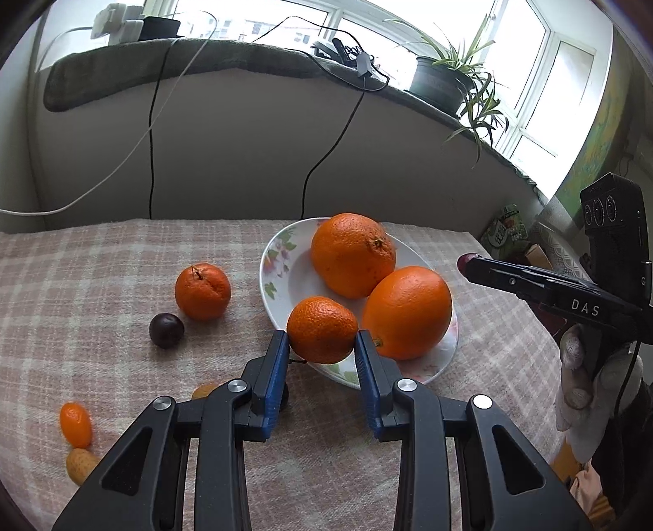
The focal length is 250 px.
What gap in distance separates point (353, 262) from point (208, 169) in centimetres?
27.1

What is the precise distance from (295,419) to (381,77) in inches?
17.80

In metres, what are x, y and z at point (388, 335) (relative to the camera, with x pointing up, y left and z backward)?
(-0.045, -0.041, -0.159)

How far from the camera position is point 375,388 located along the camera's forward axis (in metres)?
0.08

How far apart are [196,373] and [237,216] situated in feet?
1.01

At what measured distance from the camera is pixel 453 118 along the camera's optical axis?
1.362ft

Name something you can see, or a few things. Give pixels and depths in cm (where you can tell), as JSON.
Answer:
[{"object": "potted plant", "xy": [443, 80], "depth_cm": 39.7}, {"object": "tangerine", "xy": [322, 329], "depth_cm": 11.3}, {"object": "kumquat", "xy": [76, 424]}, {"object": "dark plum", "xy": [166, 330], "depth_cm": 13.6}, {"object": "oranges", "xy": [352, 254], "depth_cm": 19.0}, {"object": "floral plate", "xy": [277, 262], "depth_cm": 19.8}]

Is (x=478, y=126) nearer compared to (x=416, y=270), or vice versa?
(x=416, y=270)

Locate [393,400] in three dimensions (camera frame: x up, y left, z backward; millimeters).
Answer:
(-45, -23, -75)

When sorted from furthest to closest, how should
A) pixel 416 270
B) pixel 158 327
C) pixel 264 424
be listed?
pixel 416 270 > pixel 158 327 > pixel 264 424

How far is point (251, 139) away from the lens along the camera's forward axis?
1.054 ft

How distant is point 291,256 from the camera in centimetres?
21.4

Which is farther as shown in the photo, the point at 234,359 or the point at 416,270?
the point at 416,270

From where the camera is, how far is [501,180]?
604 mm

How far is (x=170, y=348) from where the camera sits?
0.14m

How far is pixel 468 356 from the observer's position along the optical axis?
0.744ft

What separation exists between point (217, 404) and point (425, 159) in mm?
534

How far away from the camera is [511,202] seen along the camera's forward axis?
0.71 meters
